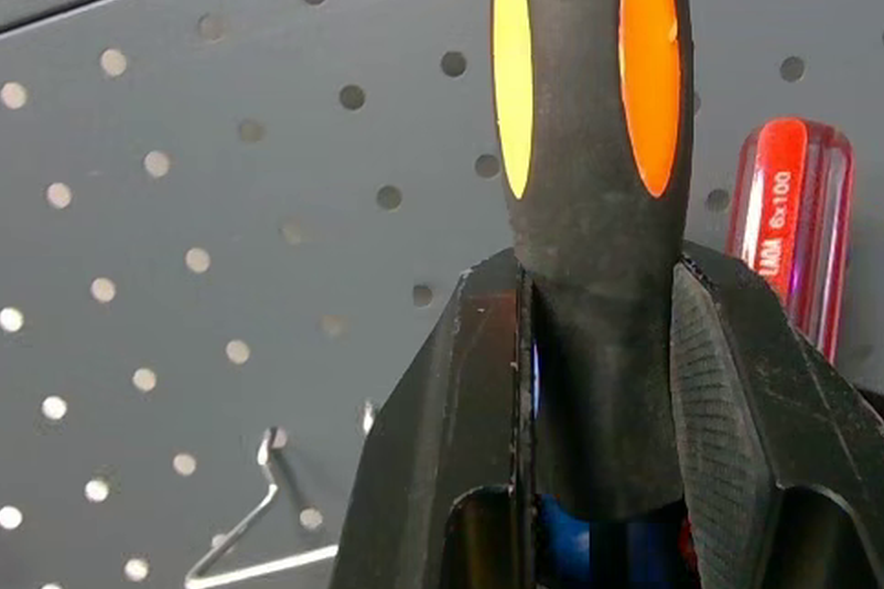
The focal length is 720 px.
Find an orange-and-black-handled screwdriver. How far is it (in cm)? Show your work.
Pixel: (593, 72)
Opposite edges: (506, 165), (689, 165)
Apparent size = 689 - 506 = 183 px
Physical size: about 2.3 cm
Distance = focal length * physical size / apparent size = 720 * 2.3 / 183 = 9.0 cm
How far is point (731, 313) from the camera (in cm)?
7.5
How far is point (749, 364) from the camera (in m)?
0.07
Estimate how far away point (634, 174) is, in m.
0.09
